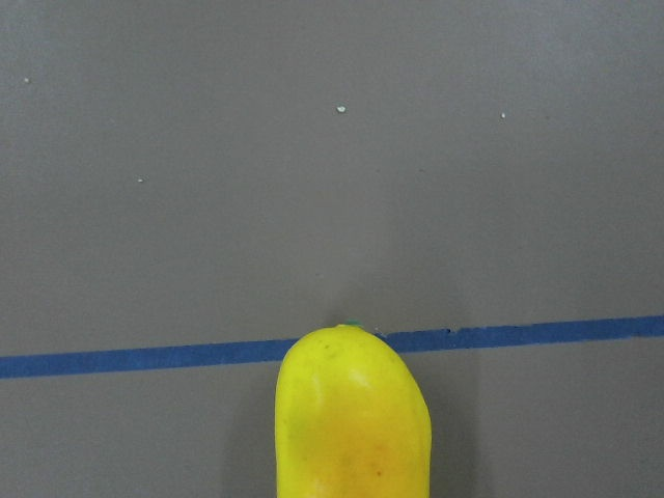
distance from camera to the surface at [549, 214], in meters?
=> Approximately 0.230m.
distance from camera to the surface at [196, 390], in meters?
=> Approximately 0.222m.
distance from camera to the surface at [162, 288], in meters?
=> Approximately 0.226m.
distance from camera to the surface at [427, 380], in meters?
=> Approximately 0.223m.
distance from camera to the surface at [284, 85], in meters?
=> Approximately 0.235m.
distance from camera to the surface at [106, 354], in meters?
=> Approximately 0.223m.
